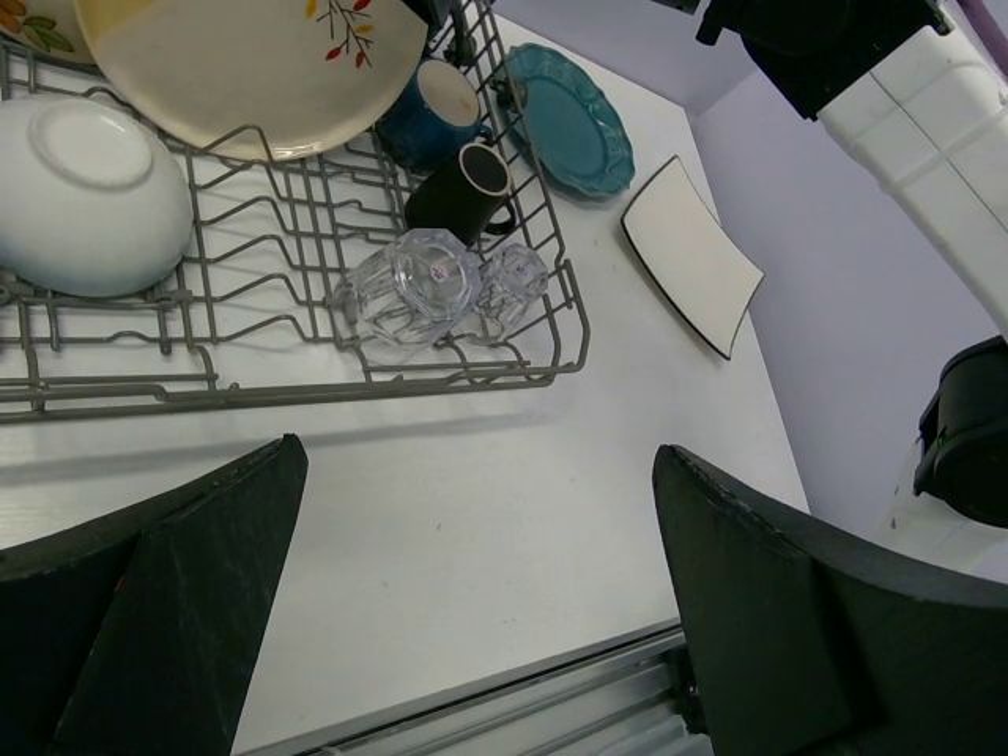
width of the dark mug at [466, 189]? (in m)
0.095 m
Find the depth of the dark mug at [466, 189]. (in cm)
47.9 cm
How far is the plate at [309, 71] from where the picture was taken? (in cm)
43.2 cm
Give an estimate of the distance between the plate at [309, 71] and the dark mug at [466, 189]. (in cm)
13.8 cm
